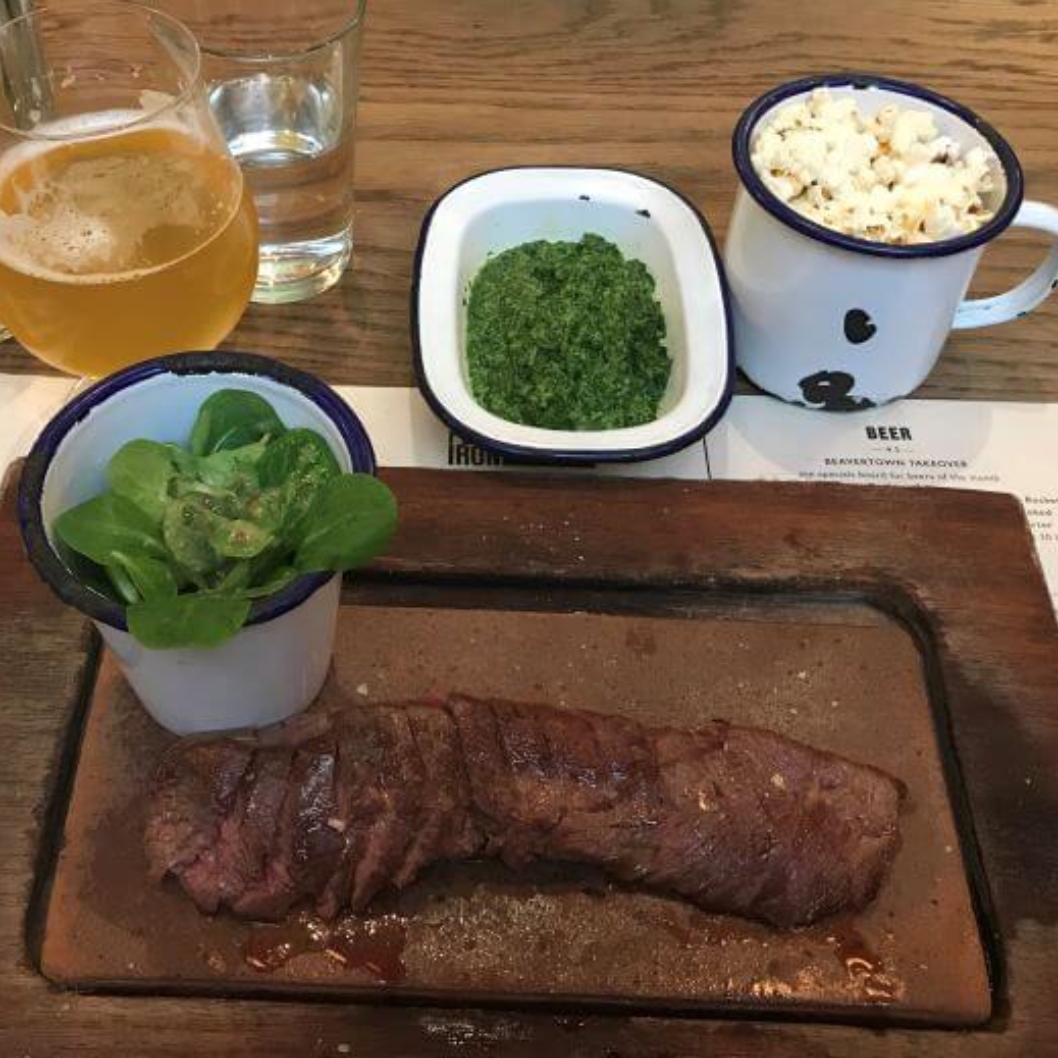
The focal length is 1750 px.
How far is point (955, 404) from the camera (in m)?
0.53
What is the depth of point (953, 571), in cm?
46.9
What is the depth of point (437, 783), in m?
0.42
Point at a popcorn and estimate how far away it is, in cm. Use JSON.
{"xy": [875, 170], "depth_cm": 49.6}
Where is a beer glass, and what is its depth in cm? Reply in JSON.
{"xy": [107, 188], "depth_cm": 46.9}
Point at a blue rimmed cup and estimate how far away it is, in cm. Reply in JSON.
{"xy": [276, 620], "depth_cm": 39.7}
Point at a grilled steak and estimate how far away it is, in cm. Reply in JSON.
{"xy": [520, 812], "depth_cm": 41.3}
